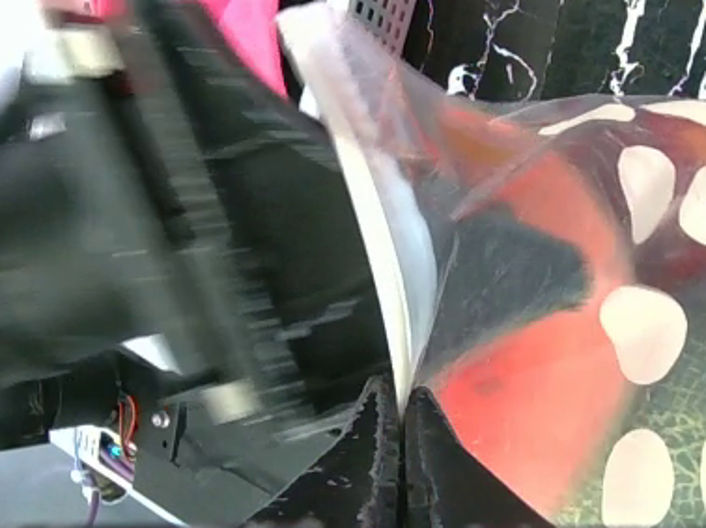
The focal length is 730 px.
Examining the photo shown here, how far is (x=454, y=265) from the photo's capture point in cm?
15.6

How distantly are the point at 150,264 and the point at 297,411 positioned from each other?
4.5 cm

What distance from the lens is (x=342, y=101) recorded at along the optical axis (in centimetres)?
14.8

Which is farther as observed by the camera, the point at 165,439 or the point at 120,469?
the point at 120,469

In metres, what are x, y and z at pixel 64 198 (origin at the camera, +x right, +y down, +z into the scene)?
(-0.064, -0.014, 0.170)

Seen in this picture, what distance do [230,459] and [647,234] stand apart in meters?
0.41

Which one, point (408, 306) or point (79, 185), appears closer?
point (408, 306)

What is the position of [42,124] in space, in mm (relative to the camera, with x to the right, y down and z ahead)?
(-72, -32, 176)

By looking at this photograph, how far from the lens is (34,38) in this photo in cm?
15.3

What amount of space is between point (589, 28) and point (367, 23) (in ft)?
0.39

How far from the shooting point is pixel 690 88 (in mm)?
349

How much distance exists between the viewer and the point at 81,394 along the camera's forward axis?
23.51 inches

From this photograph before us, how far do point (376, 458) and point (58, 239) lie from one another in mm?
103

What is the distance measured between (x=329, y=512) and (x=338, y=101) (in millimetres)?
90

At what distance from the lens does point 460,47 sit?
0.44 meters

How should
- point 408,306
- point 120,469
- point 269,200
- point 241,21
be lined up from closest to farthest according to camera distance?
point 408,306, point 269,200, point 241,21, point 120,469

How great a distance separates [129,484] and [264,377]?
0.53m

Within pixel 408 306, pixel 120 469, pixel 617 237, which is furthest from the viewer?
pixel 120 469

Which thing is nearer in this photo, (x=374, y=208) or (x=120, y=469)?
(x=374, y=208)

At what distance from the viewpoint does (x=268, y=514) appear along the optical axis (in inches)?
3.28

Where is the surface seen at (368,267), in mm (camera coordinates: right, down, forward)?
(4, 1, 161)

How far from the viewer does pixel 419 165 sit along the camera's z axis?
0.16 m

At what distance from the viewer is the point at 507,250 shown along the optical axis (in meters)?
0.17
